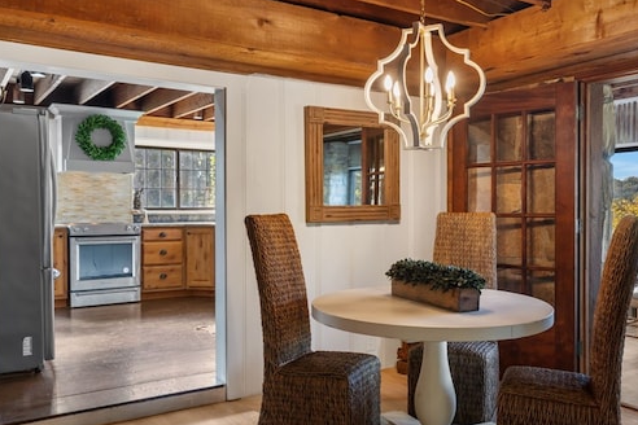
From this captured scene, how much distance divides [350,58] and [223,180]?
1068mm

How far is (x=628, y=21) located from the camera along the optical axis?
2.69 metres

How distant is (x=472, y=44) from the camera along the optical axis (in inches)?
142

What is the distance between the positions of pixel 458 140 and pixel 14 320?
3.28 m

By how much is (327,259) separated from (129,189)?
13.3 feet

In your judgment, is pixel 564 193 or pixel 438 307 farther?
pixel 564 193

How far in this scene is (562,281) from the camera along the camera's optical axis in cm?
342

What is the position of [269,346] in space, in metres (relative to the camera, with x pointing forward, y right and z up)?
(2.72, -0.23, -0.63)

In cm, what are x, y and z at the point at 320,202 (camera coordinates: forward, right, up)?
(383, 1, 6)

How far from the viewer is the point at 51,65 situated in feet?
9.86

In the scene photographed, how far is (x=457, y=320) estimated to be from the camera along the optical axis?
215 cm

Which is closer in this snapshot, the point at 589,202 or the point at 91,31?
the point at 91,31

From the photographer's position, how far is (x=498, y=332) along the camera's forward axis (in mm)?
2069

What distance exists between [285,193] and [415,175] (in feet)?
3.55

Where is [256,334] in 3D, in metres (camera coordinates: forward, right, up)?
(3.59, -0.39, -0.76)

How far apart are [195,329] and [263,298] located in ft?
8.88

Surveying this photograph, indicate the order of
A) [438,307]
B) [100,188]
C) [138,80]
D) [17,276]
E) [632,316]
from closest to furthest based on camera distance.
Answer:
[438,307] < [138,80] < [17,276] < [632,316] < [100,188]

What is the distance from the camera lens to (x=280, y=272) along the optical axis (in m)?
2.81

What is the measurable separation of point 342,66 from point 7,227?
2.42 m

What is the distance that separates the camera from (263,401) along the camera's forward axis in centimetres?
275

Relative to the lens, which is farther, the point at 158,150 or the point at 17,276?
the point at 158,150

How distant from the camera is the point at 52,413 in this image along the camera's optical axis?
9.96 feet

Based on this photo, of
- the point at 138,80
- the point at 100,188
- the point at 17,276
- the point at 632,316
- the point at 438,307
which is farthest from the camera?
the point at 100,188
